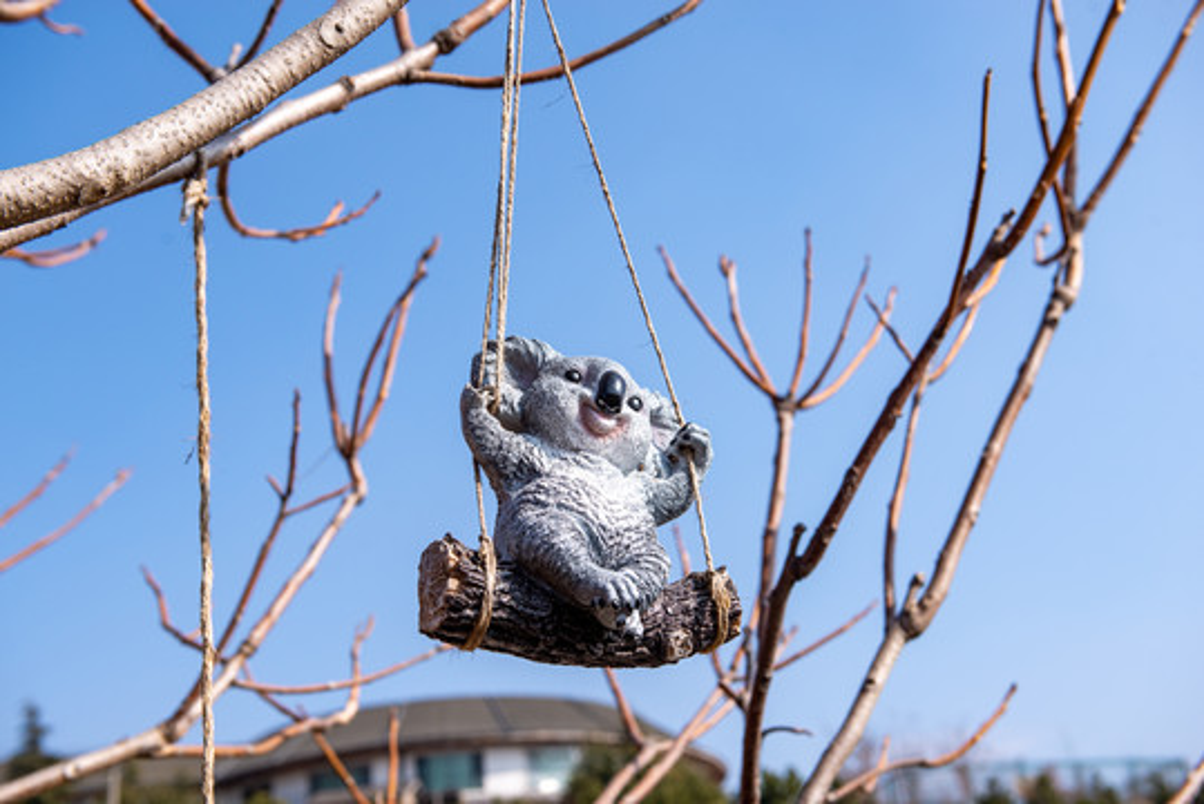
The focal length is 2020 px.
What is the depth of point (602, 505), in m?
1.041
